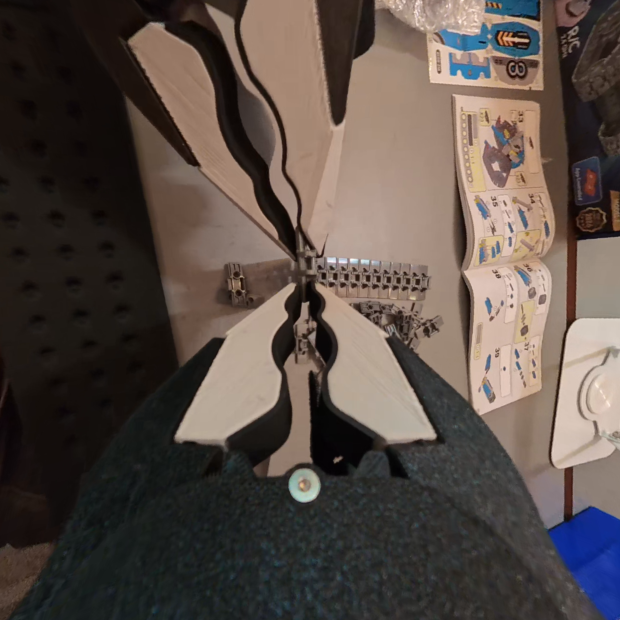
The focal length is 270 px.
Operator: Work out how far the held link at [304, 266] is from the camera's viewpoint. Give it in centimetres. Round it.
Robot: 14 cm
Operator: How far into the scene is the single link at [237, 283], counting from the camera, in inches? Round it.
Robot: 9 in
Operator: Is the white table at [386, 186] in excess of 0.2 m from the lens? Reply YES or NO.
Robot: YES
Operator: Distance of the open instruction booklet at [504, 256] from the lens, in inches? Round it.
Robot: 12 in
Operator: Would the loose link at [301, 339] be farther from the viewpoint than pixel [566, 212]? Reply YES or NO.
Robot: NO
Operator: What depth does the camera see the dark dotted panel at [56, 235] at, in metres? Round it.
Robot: 0.17 m
